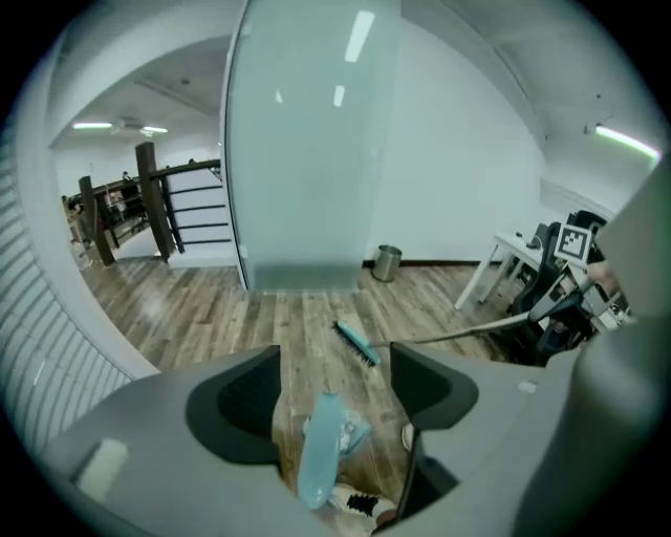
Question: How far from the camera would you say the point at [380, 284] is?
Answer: It's 1.446 meters away.

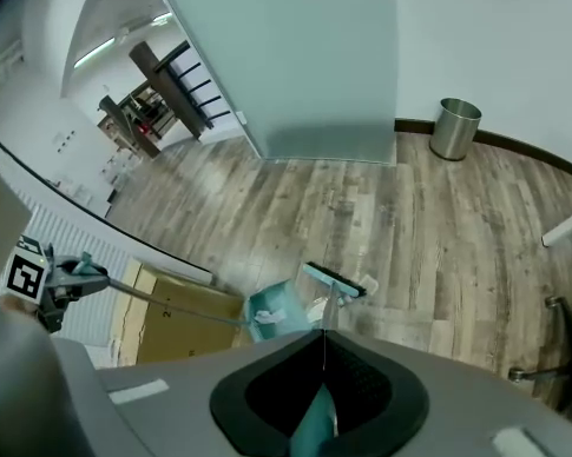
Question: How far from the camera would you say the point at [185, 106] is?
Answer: It's 1.619 meters away.

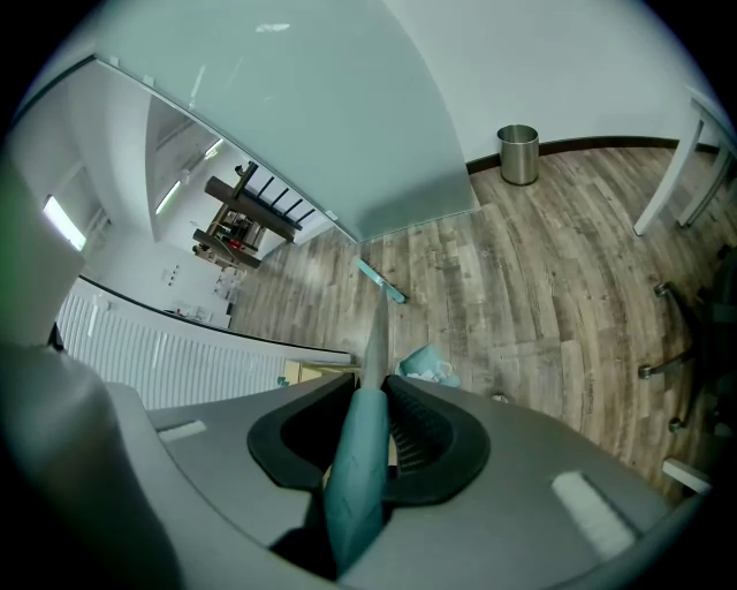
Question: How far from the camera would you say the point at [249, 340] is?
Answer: It's 0.589 meters away.

